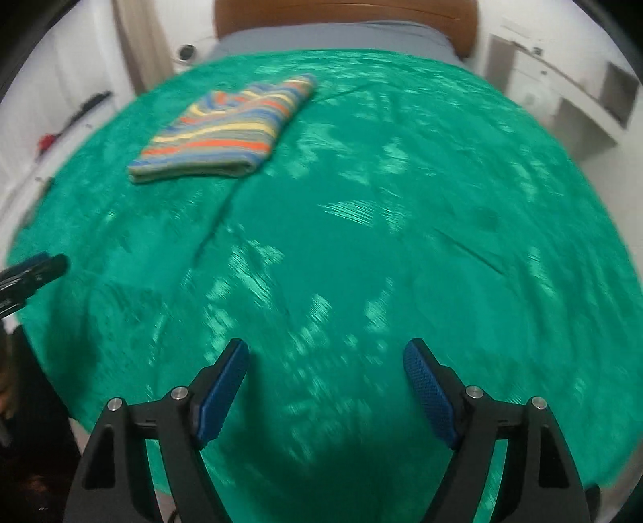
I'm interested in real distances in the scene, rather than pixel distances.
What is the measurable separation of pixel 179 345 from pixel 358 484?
0.14 meters

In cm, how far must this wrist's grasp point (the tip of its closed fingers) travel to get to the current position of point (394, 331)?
4.0

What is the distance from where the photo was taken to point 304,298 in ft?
0.49

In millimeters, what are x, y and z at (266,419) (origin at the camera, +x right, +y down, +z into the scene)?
(-32, 78, 117)

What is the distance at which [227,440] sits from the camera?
0.361 feet

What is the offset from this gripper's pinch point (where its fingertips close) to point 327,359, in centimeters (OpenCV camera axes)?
(0.1, 0.9, 0.2)

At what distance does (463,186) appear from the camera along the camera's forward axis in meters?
0.20

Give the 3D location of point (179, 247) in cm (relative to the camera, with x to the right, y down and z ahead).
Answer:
(-11.7, -2.4, 17.4)

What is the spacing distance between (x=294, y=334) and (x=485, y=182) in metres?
0.24

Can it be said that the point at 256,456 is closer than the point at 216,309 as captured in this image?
Yes

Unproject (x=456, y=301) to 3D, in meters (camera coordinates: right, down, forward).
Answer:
(0.085, 0.016, 0.143)

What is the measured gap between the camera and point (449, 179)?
0.20 metres

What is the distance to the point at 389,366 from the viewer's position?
0.419ft

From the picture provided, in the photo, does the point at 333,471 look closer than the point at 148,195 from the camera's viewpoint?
Yes

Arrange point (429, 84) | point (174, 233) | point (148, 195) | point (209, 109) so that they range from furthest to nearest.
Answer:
point (429, 84) → point (209, 109) → point (148, 195) → point (174, 233)

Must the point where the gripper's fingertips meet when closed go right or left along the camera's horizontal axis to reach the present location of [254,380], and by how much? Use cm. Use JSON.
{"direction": "left", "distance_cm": 4.0}

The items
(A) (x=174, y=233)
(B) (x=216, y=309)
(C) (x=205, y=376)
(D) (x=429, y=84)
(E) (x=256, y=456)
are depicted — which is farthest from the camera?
(D) (x=429, y=84)

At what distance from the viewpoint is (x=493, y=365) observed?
122 mm

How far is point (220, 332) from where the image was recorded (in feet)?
0.46

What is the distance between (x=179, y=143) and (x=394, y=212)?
0.26 metres

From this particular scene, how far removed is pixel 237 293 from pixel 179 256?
0.07 meters

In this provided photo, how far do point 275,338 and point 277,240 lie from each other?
0.07 m

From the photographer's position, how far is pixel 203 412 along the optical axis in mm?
63

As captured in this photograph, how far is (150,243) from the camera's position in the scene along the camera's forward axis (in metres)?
0.18

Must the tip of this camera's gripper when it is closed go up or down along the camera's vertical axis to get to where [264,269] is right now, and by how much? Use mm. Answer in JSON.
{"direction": "up", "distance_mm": 41}

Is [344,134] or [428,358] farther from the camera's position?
[344,134]

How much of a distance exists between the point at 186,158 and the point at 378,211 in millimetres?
206
